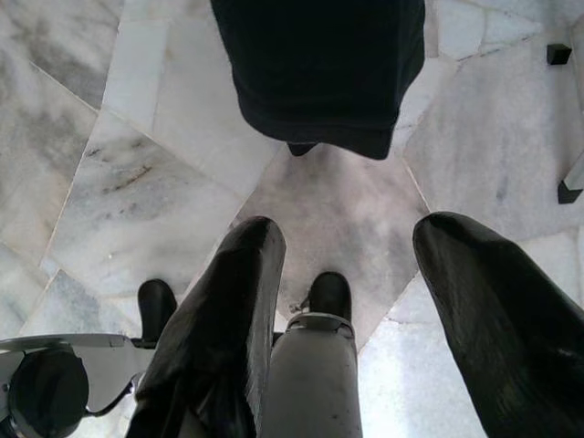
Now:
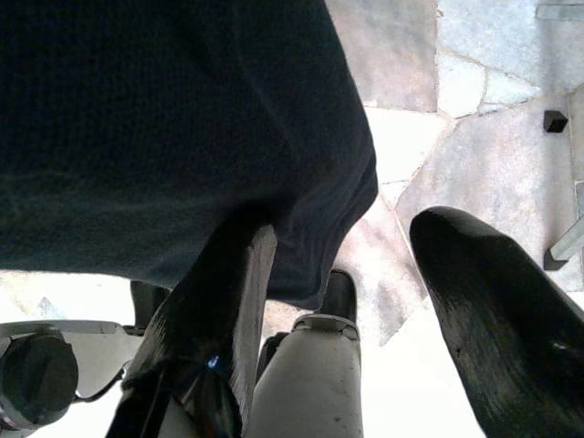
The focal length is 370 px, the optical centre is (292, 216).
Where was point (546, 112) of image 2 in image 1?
[548, 46]
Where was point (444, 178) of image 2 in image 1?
[451, 120]
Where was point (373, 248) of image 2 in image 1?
[384, 194]
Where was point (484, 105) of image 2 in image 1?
[486, 45]
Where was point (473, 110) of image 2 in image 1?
[474, 51]
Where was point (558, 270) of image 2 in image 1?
[573, 203]
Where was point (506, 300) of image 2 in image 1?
on the gripper
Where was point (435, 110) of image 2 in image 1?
[437, 55]
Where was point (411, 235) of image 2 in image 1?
on the gripper
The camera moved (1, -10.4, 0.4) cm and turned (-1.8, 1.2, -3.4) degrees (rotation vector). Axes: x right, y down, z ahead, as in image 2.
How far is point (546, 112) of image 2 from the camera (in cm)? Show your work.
Same point in image 1: (548, 46)
Lens distortion: small
Corrected for the turn = (548, 46) rotated by (1.8, -1.2, 3.4) degrees = (550, 50)
Disparity in y = 50 - 112 = -62 px
Pixels from centre = 50 - 216 = -166 px
Depth = (focal length * move down - pixels from centre * move ahead) / disparity = (370 * (-10.4) - (-166) * 0.4) / (-62) = (-3848 - (-66.4)) / (-62) = -3781.6 / (-62) = 61.0 cm
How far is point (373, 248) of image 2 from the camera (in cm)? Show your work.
Same point in image 1: (384, 194)
Lens distortion: small
Corrected for the turn = (384, 194) rotated by (1.8, -1.2, 3.4) degrees = (377, 188)
Disparity in y = 188 - 248 = -60 px
Pixels from centre = 188 - 216 = -28 px
Depth = (focal length * move down - pixels from centre * move ahead) / disparity = (370 * (-10.4) - (-28) * 0.4) / (-60) = (-3848 - (-11.2)) / (-60) = -3836.8 / (-60) = 63.9 cm
